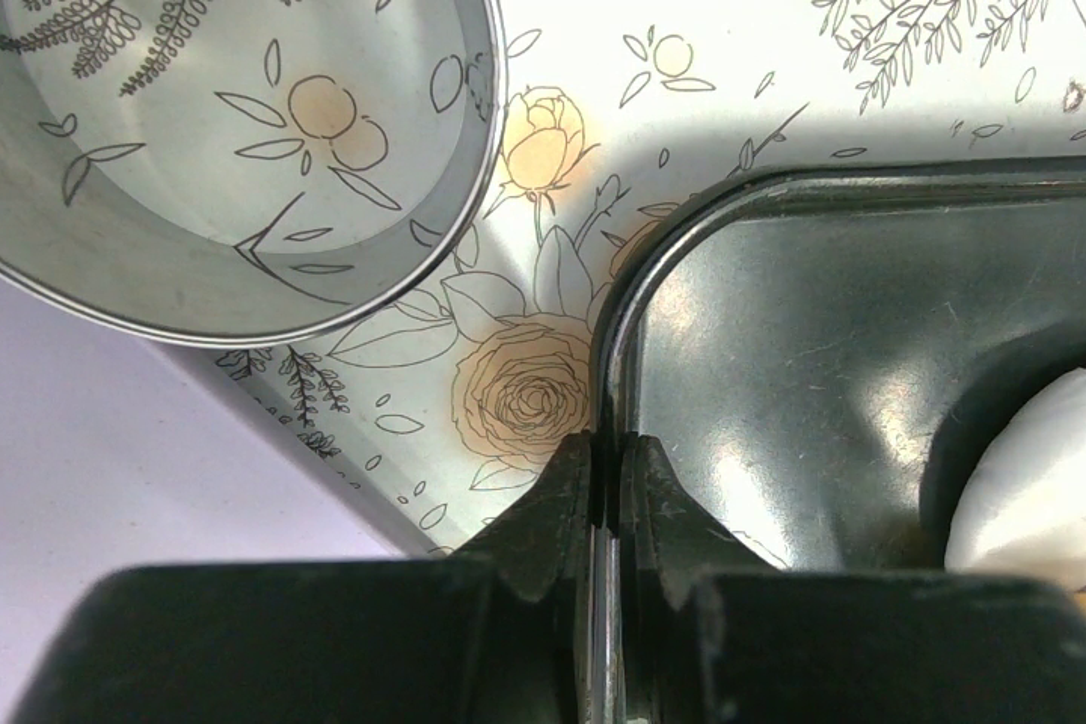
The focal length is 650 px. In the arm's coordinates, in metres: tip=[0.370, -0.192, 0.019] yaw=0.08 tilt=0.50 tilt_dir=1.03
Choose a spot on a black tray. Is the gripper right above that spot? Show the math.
Black tray: at (854, 308)
Going straight down, the gripper lands at: (604, 430)
Error right in the picture ~ 0.064 m
Error up in the picture ~ 0.025 m
Picture right, in the arm's axes = (cos(yaw), sin(yaw)) = (cos(0.08), sin(0.08)) = (0.997, 0.080)
Picture up, in the arm's axes = (-sin(yaw), cos(yaw)) = (-0.080, 0.997)
Move = error right * picture right + error up * picture up = 0.064 * (0.997, 0.080) + 0.025 * (-0.080, 0.997) = (0.062, 0.030) m
Goal = tip + move = (0.370, -0.192) + (0.062, 0.030) = (0.432, -0.162) m
Distance to move = sqrt(0.062**2 + 0.030**2) = 0.069 m
Lined up (within 0.02 m)? 0.069 >= 0.02, so no
